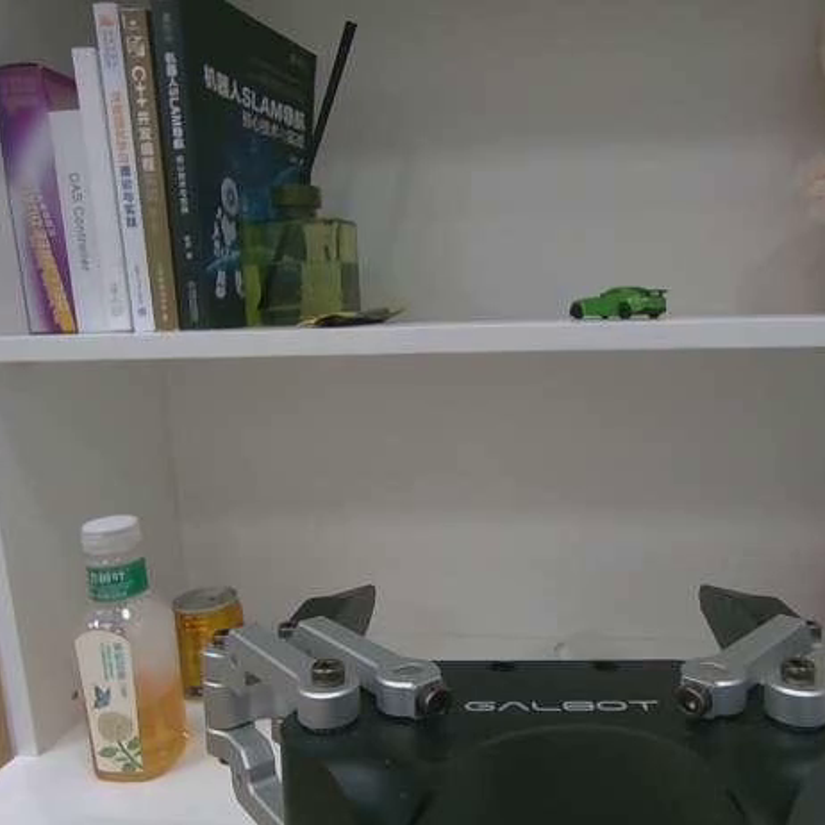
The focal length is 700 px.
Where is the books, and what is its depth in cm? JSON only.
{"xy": [152, 165], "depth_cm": 53.0}
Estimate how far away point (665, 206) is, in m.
0.675
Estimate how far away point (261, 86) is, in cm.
61.0
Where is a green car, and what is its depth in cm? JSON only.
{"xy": [620, 304], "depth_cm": 53.4}
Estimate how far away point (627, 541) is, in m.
0.741
